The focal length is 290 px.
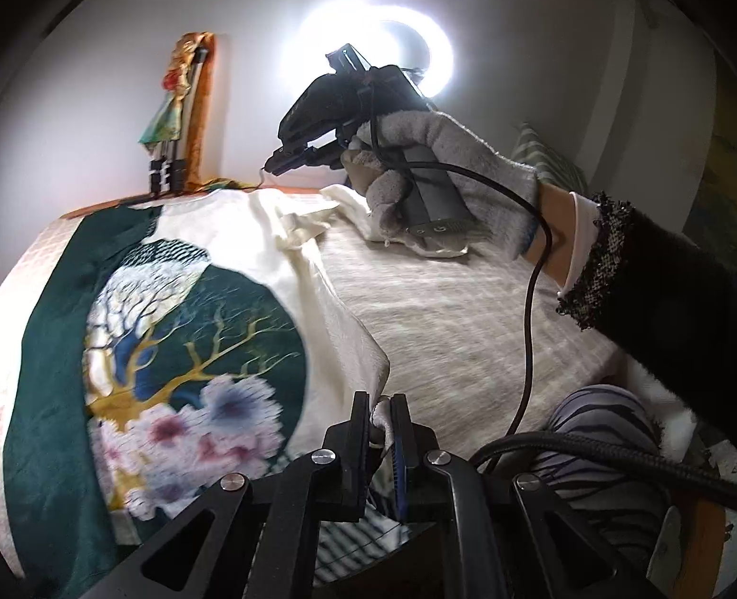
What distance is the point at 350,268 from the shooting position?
1.147 feet

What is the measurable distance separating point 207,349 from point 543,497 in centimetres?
21.6

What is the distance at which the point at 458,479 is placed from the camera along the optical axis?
0.06 metres

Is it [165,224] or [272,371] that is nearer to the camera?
[272,371]

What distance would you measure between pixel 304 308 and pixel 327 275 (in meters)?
0.08

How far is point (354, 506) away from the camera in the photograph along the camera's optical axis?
6.0 cm

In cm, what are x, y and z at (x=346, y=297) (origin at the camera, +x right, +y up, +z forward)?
(-2.2, 0.2, 29.6)

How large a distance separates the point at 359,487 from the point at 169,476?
12.3 cm

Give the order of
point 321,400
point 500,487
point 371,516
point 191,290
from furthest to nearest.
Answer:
point 191,290
point 321,400
point 371,516
point 500,487

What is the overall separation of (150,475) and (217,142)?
593 mm

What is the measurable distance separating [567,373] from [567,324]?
14.2cm

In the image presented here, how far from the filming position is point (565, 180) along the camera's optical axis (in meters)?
0.84

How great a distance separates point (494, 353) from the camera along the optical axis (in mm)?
282

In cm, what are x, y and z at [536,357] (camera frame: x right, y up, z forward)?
(19.6, -6.5, 29.5)

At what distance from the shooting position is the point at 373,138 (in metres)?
0.19

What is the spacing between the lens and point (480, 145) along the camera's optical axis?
0.529ft

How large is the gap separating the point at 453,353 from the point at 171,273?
298 mm

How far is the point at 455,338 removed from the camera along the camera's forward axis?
28.5 centimetres

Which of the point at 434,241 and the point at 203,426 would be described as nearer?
the point at 203,426

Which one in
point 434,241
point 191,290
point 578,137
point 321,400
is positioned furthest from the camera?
point 578,137

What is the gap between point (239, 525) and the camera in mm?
49

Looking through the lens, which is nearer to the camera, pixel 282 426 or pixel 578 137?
pixel 282 426

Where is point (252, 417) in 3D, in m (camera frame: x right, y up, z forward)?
(-0.071, -0.071, 0.157)
